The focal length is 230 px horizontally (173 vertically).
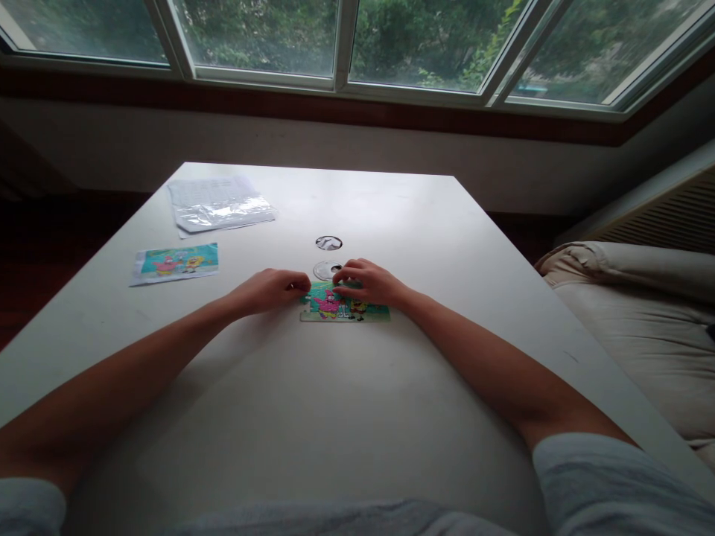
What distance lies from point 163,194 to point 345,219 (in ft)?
1.622

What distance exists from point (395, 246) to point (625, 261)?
123.9 cm

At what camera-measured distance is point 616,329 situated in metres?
1.120

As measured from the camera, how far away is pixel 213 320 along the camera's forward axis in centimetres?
27.5

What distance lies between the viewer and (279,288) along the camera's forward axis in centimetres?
33.4

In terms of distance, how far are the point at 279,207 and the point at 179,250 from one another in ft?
0.891

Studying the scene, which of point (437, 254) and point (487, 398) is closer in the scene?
point (487, 398)

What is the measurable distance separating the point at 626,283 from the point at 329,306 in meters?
1.506

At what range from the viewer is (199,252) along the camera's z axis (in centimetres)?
44.7

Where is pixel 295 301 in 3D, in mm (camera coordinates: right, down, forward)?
(-107, 76, 390)

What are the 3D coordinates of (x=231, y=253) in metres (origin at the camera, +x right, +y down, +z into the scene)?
(-0.263, -0.040, 0.457)

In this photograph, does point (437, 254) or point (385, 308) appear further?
point (437, 254)

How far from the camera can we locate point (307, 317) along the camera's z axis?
384 mm

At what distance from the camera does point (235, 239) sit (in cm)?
48.7

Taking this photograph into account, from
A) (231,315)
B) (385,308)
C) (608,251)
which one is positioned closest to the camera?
(231,315)

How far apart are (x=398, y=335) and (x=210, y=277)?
0.366 meters

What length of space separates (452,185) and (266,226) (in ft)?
2.113

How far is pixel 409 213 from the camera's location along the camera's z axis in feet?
2.178

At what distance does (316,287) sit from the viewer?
0.427 meters

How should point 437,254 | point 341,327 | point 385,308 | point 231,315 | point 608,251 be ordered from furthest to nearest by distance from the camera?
point 608,251 → point 437,254 → point 385,308 → point 341,327 → point 231,315

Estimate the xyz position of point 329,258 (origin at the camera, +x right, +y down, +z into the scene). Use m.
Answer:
(-0.060, -0.026, 0.484)

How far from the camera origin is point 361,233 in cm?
56.7

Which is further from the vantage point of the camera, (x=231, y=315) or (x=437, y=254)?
(x=437, y=254)
